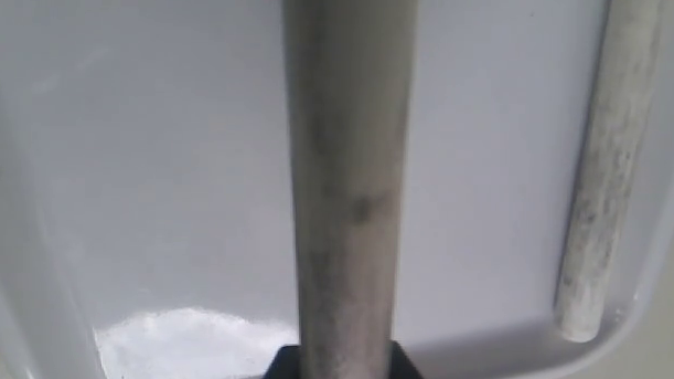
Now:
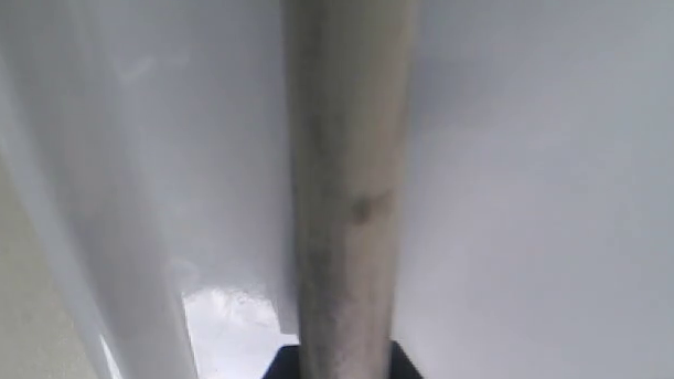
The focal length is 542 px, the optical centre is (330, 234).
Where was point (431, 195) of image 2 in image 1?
[279, 170]
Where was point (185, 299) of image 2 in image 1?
[74, 269]
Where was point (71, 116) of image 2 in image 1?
out of view
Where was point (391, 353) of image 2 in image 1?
on the gripper
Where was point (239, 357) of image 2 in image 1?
[128, 321]
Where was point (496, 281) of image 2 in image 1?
hidden
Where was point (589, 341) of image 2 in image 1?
[427, 292]
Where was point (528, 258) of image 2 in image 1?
hidden
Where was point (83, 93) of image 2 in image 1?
out of view
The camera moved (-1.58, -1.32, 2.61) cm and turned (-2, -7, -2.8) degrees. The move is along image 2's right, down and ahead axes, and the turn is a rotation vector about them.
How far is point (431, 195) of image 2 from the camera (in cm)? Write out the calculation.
Match in image 1: (279, 170)
Lens distortion: small
Corrected for the turn = (279, 170) rotated by (2, 7, 2.8) degrees = (349, 150)
Shift in x = 349 − 431 = -82 px
Pixels from centre = 349 − 330 = 19 px
Depth = (focal length × move right − pixels from centre × move ahead) ÷ shift = (542 × (-1.58) − 19 × 2.61) ÷ (-82) = (-856.36 − 49.59) ÷ (-82) = -905.95 ÷ (-82) = 11.0 cm
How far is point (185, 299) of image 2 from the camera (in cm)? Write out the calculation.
Match in image 1: (74, 269)
Lens distortion: small
Corrected for the turn = (74, 269) rotated by (2, 7, 2.8) degrees = (150, 238)
Shift in y = 238 − 299 = -61 px
Pixels from centre = 238 − 234 = 4 px
Depth = (focal length × move down − pixels from centre × move ahead) ÷ shift = (542 × (-1.32) − 4 × 2.61) ÷ (-61) = (-715.44 − 10.44) ÷ (-61) = -725.88 ÷ (-61) = 11.9 cm
